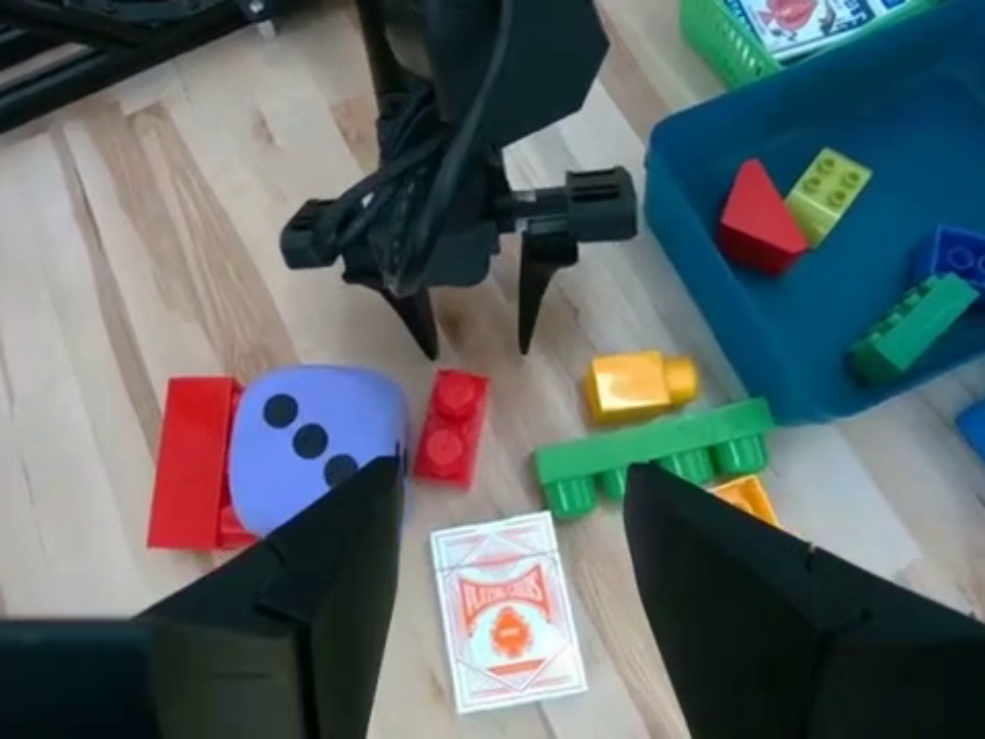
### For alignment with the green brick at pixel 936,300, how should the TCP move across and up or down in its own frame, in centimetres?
right 25.4 cm, down 3.4 cm

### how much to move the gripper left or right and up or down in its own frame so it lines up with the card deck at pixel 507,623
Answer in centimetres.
right 1.8 cm, down 18.5 cm

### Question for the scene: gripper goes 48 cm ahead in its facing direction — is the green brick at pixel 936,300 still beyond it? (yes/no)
no

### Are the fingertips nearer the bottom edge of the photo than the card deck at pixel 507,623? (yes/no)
no

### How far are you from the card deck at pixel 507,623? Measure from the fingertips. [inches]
10.2 in

